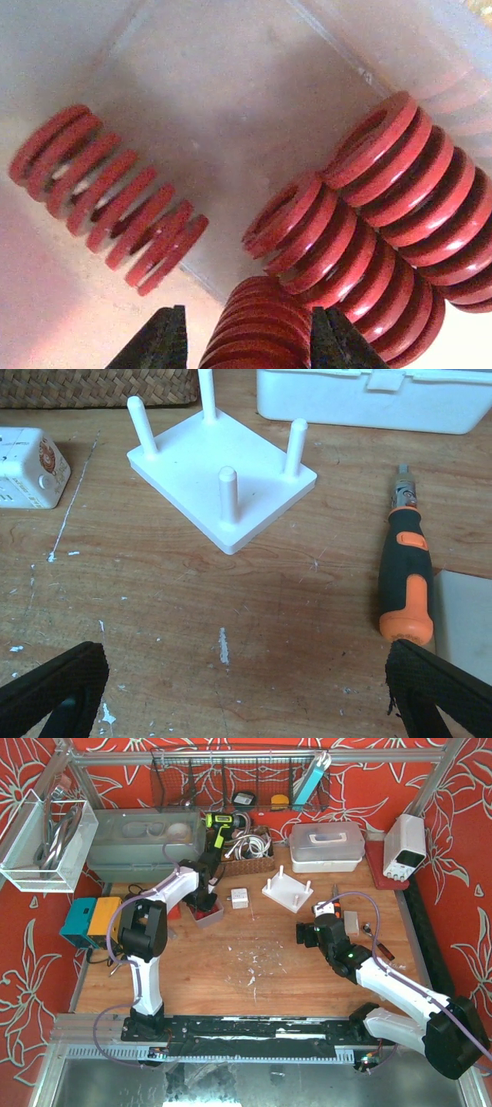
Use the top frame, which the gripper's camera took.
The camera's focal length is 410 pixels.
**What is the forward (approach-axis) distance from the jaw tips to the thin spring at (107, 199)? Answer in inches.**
The approach depth from the fingertips to the thin spring at (107, 199) is about 1.1 inches.

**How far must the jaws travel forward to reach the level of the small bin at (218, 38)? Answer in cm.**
Along where the gripper points, the separation between its tips and the small bin at (218, 38) is 5.4 centimeters.

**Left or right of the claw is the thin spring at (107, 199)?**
The thin spring at (107, 199) is positioned to the gripper's left.

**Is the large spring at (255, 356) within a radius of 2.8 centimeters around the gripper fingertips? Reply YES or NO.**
YES.

